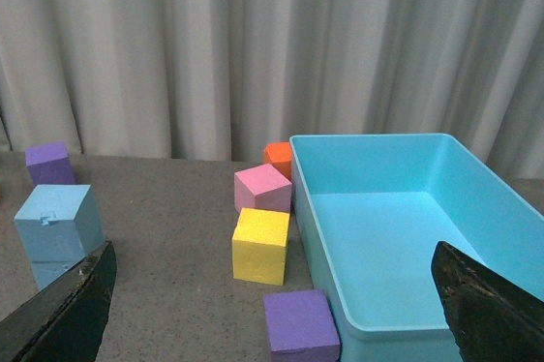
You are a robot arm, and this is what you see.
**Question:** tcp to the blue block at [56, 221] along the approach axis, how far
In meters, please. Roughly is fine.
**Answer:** 0.22

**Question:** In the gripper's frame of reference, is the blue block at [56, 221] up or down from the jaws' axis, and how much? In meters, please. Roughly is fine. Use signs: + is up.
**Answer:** -0.17

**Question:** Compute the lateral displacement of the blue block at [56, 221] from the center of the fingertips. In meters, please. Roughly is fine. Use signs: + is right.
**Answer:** -0.18

